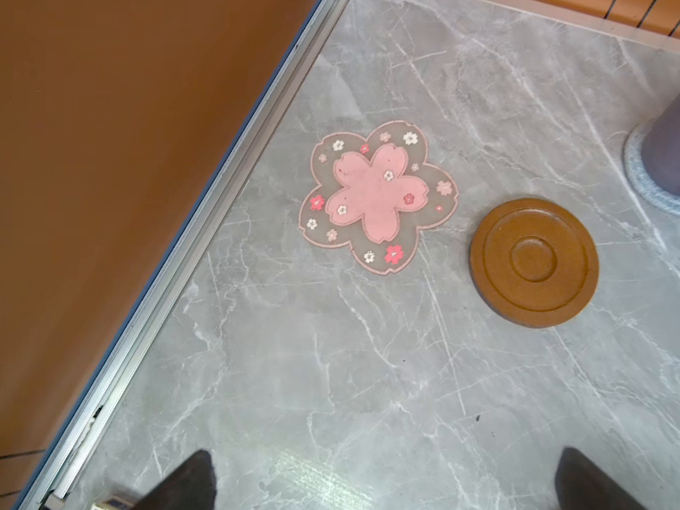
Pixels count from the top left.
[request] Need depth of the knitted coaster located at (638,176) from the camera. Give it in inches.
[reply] 11.7 inches
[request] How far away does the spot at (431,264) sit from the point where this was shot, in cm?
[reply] 31.5 centimetres
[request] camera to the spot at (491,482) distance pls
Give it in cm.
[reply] 25.1 centimetres
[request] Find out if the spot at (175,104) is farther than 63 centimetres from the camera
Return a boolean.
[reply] false
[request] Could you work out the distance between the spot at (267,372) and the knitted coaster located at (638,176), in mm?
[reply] 379 millimetres
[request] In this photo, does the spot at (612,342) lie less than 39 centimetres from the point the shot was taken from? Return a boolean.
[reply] true
